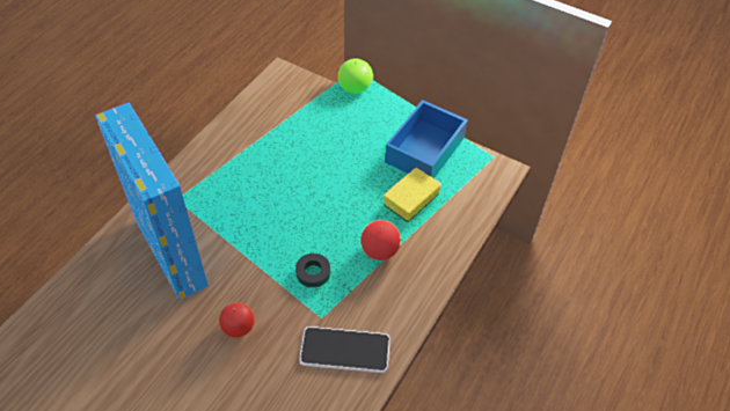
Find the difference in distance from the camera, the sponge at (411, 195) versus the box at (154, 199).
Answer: 34 centimetres
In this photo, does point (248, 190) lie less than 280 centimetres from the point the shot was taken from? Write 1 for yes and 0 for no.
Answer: 1
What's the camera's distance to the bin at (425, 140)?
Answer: 157 centimetres
